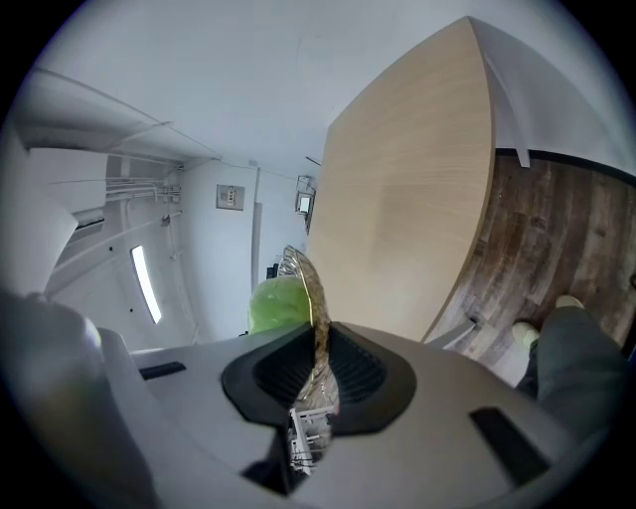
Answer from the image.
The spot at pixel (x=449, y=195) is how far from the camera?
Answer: 0.19 m.
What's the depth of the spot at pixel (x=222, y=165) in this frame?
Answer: 2.16 m.
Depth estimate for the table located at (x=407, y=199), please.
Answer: 0.27 m.
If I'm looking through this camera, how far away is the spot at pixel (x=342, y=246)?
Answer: 0.55 m.
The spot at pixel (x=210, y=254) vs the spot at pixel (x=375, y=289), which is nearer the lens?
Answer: The spot at pixel (x=375, y=289).
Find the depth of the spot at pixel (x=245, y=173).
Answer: 2.35 m.
